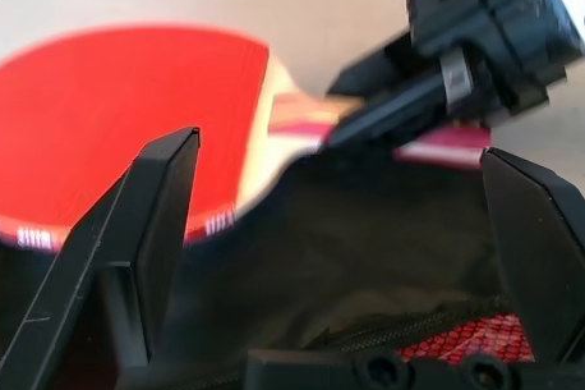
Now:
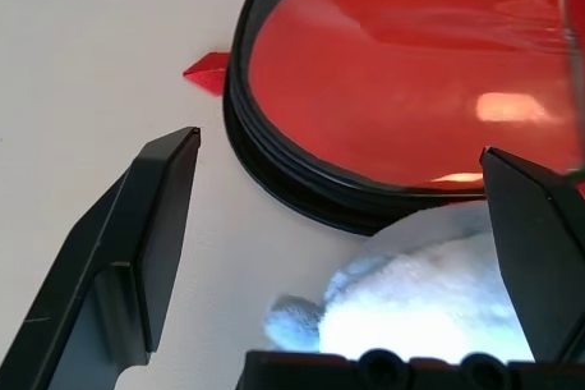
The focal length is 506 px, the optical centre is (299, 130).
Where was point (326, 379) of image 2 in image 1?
on the gripper
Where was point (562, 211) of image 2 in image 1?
on the gripper
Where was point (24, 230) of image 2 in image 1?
out of view
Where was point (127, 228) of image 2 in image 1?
on the gripper
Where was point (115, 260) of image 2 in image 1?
on the gripper
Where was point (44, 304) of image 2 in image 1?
on the gripper
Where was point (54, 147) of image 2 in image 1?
out of view
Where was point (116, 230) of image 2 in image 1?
on the gripper
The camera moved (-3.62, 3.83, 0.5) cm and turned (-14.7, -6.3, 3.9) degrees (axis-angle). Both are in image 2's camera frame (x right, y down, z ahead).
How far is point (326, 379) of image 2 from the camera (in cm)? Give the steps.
Match in image 1: it moves with the camera, so can't triangulate
Depth by eye: about 5.9 cm
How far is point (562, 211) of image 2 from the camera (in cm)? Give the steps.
Match in image 1: it moves with the camera, so can't triangulate
Depth by eye: about 9.3 cm
